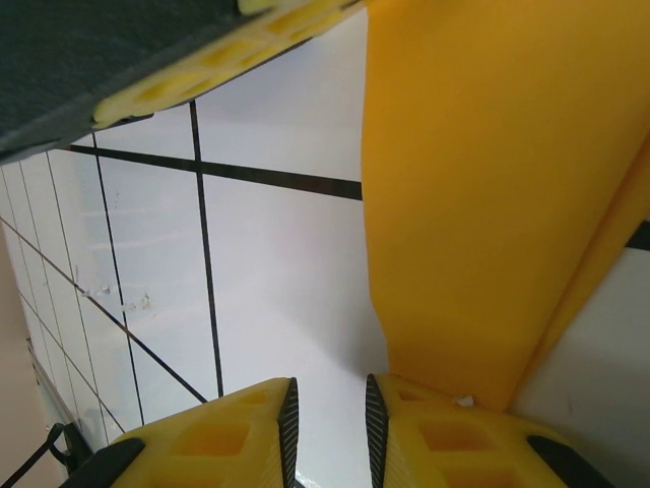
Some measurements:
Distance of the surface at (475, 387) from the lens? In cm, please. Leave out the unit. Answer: 7.6
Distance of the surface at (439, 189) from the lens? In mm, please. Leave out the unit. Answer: 72
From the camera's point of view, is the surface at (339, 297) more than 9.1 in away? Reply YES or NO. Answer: NO
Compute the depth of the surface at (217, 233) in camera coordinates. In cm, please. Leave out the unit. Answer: 13.2
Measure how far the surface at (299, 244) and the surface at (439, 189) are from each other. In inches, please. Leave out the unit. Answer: 1.7
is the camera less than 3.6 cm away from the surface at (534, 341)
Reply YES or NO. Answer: NO
